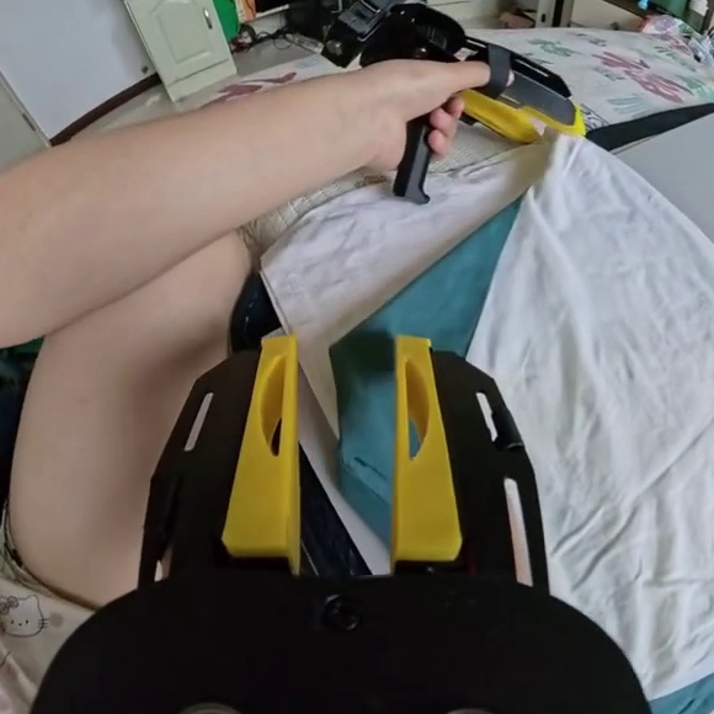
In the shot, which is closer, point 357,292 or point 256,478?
point 256,478

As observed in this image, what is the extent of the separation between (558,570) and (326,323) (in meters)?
0.18

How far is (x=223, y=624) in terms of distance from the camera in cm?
4.2

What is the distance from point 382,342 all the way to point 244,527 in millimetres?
128

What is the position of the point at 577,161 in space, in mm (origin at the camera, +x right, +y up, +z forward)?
(203, 174, 250)

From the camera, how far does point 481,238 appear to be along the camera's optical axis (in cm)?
21.0

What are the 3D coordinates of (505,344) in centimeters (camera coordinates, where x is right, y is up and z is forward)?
(8.1, 0.7, 18.0)

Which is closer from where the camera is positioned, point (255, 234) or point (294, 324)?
point (294, 324)

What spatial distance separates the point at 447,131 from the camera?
0.701 ft

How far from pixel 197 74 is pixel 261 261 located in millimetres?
2324

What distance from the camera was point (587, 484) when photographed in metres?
0.15

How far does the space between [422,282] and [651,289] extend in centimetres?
16.4

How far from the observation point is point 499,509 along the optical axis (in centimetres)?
6.6

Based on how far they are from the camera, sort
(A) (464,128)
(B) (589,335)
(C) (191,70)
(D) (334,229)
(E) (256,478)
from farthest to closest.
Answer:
(C) (191,70)
(A) (464,128)
(D) (334,229)
(B) (589,335)
(E) (256,478)

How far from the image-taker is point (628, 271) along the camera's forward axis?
19.5 centimetres

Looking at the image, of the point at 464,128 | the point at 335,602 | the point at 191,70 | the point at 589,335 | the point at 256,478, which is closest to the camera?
the point at 335,602

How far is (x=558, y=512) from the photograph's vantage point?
0.14 meters

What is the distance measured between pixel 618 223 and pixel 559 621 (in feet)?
0.92

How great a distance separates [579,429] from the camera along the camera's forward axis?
0.503 ft

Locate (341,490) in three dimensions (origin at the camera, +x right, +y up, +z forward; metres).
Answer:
(-0.007, -0.066, 0.164)

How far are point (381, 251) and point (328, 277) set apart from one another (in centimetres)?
4.0

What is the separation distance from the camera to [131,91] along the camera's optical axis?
1.83 meters

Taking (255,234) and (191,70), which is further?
(191,70)
